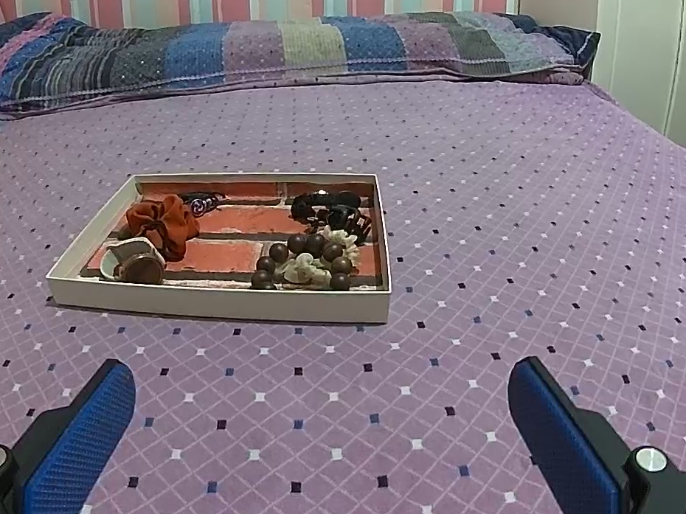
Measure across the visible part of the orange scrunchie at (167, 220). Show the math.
Physical size ≈ 5.5 cm
Edges: (150, 240), (181, 200)
Apparent size = √((181 − 150)² + (240 − 200)²) = 51 px
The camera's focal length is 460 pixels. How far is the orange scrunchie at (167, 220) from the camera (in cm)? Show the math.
Distance = focal length × physical size ÷ apparent size = 460 × 5.5 ÷ 51 = 49.6 cm
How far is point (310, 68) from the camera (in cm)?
115.7
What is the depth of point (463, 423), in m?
0.289
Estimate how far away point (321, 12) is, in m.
1.673
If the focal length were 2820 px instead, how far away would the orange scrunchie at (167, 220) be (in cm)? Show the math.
Distance = focal length × physical size ÷ apparent size = 2820 × 5.5 ÷ 51 = 304.1 cm
